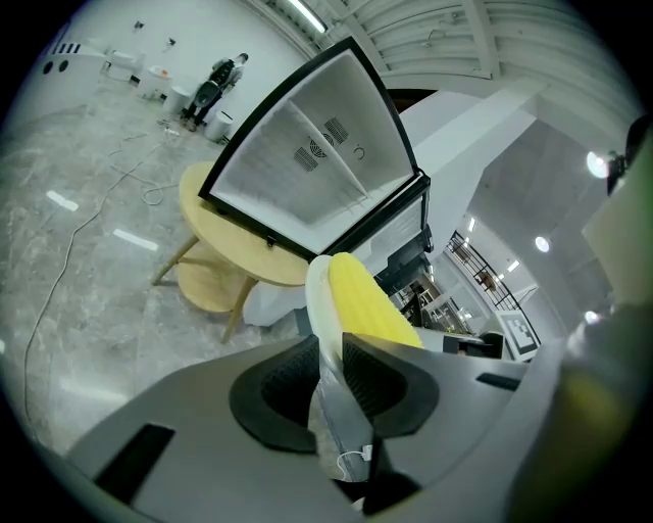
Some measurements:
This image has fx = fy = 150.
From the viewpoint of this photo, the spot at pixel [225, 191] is 32cm away.
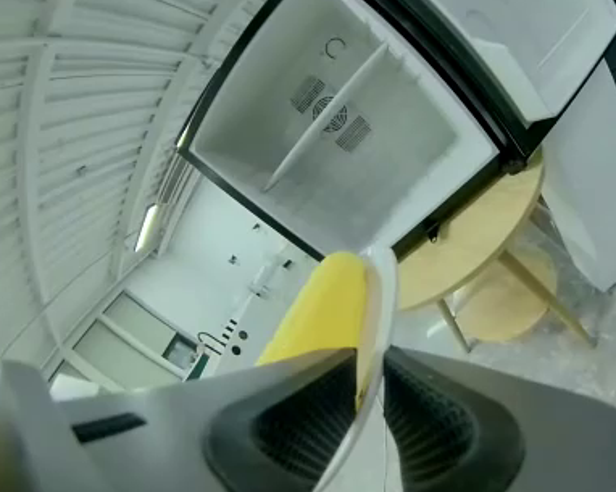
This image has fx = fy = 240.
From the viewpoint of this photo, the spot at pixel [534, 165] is 28cm away.
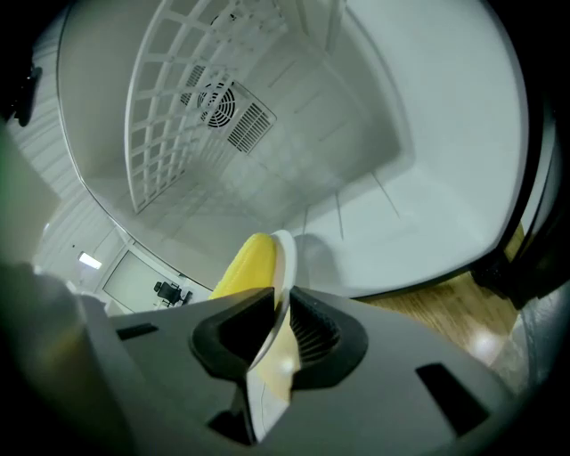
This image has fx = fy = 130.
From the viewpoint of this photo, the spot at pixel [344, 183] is 21cm away.
